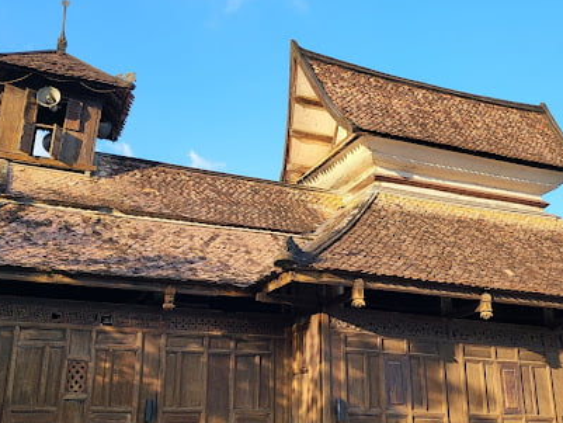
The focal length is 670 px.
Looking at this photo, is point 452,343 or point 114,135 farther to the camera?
point 114,135

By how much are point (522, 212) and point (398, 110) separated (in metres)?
4.30

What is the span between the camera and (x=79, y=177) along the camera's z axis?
15771mm

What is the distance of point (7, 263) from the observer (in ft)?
35.9

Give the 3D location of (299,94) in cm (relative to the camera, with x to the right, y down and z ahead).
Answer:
(52, -327, 1890)

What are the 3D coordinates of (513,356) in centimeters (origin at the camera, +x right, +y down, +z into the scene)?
(473, 295, 1345)

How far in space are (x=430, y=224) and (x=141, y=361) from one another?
7.22 meters

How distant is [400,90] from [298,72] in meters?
3.03

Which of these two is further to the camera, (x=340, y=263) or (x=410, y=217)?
(x=410, y=217)

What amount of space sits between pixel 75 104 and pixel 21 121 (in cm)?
134

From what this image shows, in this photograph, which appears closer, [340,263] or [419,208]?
[340,263]

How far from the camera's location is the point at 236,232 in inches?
593

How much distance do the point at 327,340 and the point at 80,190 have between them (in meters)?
6.84

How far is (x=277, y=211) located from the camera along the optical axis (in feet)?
54.6

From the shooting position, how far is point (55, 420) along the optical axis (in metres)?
11.3

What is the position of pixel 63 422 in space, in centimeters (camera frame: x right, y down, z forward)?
(-368, 357, 1134)

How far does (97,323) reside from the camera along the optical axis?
12.0 meters

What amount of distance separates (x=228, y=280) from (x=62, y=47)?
9.61m

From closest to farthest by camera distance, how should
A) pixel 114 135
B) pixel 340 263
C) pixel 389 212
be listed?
pixel 340 263 → pixel 389 212 → pixel 114 135

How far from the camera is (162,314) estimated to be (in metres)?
12.4

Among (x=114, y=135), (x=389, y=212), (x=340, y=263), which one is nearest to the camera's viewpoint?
(x=340, y=263)

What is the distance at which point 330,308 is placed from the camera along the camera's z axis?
12.1 meters

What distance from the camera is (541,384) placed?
44.3 feet
